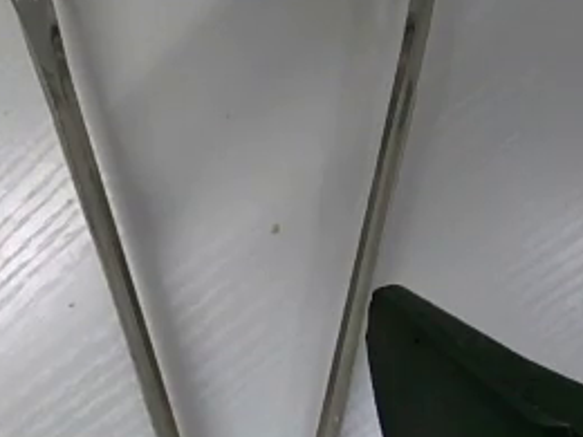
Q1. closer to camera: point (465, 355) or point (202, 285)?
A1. Point (465, 355)

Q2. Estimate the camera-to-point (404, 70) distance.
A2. Approximately 258 millimeters

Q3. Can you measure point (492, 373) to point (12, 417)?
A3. Approximately 208 millimeters

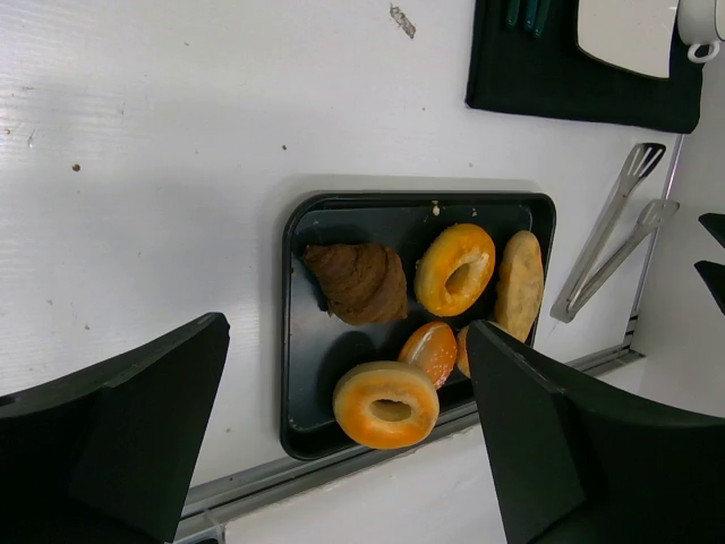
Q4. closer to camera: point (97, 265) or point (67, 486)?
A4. Point (67, 486)

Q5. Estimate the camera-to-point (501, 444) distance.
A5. Approximately 119 millimeters

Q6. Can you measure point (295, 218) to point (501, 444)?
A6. Approximately 249 millimeters

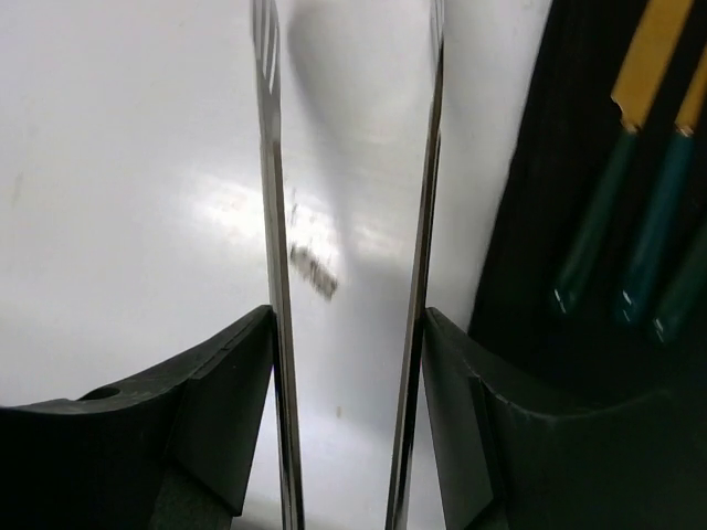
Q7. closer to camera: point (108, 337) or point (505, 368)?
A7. Point (505, 368)

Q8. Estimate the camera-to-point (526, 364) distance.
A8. Approximately 192 millimeters

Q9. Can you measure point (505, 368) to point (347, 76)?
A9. Approximately 168 millimeters

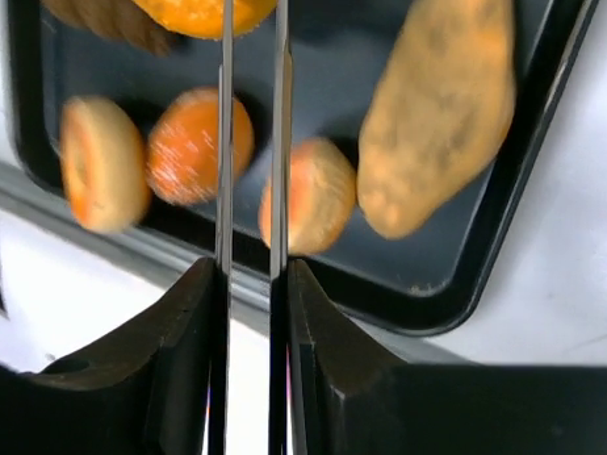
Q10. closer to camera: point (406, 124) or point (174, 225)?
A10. Point (406, 124)

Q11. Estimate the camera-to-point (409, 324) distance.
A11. Approximately 306 millimeters

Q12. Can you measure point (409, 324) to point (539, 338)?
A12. Approximately 72 millimeters

